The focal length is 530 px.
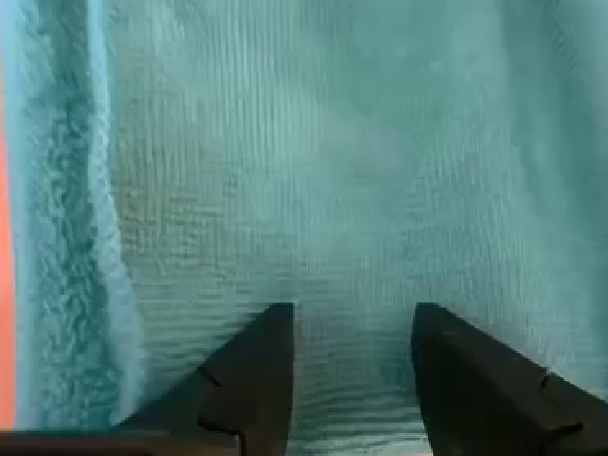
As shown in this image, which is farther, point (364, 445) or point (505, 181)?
point (505, 181)

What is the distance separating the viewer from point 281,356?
8.5cm

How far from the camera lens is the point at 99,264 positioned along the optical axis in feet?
0.324

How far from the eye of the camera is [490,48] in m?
0.145

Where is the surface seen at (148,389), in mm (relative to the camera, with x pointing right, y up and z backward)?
(-29, -30, -98)

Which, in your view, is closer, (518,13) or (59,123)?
(59,123)

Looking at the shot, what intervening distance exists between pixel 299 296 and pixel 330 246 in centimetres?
1.4

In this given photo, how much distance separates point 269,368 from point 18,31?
0.078m

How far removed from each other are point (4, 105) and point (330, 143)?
0.224 feet

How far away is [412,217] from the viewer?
12.9 cm

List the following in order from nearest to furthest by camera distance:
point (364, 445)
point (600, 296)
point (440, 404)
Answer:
1. point (440, 404)
2. point (364, 445)
3. point (600, 296)

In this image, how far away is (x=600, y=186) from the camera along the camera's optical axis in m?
0.137

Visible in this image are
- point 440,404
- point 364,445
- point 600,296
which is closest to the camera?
point 440,404

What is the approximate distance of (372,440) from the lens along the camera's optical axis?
11.0cm

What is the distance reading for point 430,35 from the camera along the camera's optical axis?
14.1 cm

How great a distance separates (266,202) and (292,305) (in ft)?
0.083

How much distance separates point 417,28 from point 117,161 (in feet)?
0.280

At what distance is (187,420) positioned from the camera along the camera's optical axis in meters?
0.061

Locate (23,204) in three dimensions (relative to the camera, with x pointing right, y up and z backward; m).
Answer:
(-0.051, 0.004, -0.095)

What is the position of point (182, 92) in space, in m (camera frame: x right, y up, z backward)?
(-0.026, 0.029, -0.115)

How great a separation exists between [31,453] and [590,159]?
14.4 cm

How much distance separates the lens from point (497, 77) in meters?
0.144

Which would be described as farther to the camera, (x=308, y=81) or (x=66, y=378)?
(x=308, y=81)
